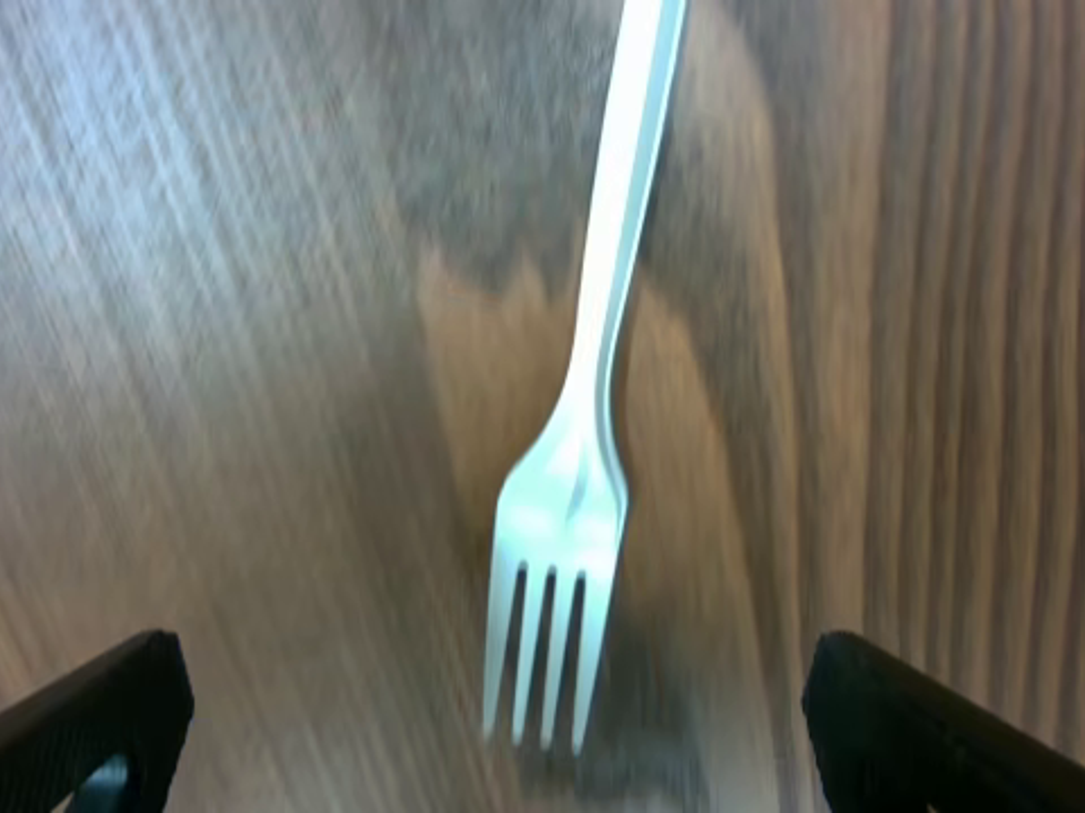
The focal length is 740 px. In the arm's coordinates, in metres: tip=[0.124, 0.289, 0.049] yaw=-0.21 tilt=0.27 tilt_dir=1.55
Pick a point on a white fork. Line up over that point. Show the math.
White fork: pixel (597, 407)
Where the gripper would land: (515, 513)
Gap right in the image ≈ 0.016 m
Gap up in the image ≈ 0.024 m
Image right, in the arm's axes = (cos(yaw), sin(yaw)) = (cos(-0.21), sin(-0.21)) = (0.978, -0.208)
Image up, in the arm's axes = (-sin(yaw), cos(yaw)) = (0.208, 0.978)
Move = gap right × image right + gap up × image up = 0.016 × (0.978, -0.208) + 0.024 × (0.208, 0.978) = (0.021, 0.020) m
Target = tip + move = (0.124, 0.289) + (0.021, 0.020) = (0.145, 0.309) m
Length of the move = √(0.021² + 0.020²) = 0.029 m
Lined up already (within 0.02 m)? 0.029 ≥ 0.02, so no
